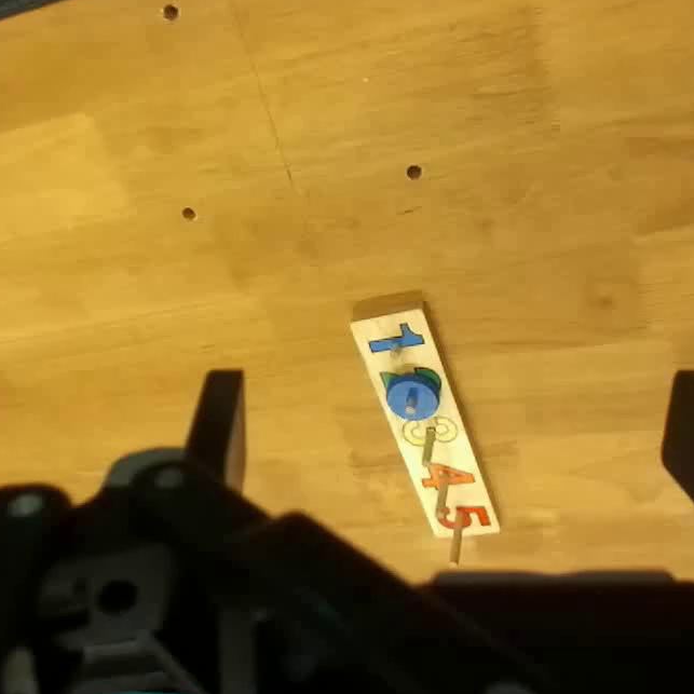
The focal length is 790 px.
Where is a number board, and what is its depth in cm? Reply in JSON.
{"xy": [392, 335], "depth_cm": 54.7}
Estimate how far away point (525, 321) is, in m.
0.53
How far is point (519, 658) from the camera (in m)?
0.07
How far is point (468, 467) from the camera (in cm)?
59.1
